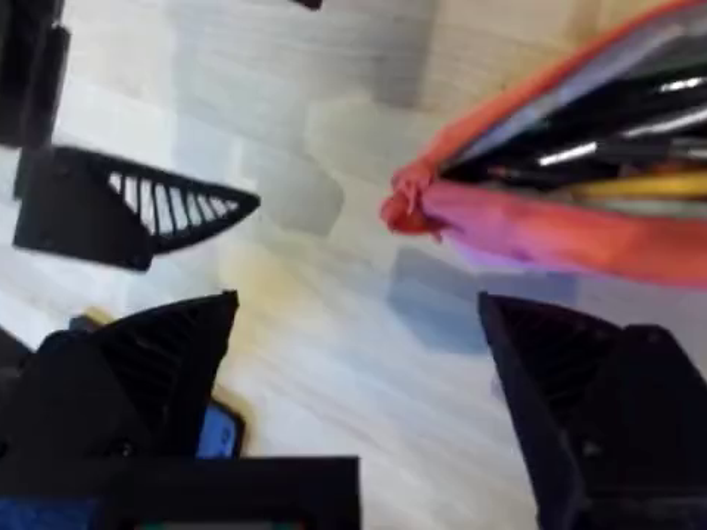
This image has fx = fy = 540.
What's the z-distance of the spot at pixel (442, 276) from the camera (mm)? 309 millimeters
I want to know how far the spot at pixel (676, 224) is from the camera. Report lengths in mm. 181 millimeters
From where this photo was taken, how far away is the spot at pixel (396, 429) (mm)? 340 millimeters
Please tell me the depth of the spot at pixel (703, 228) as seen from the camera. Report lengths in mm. 177 millimeters
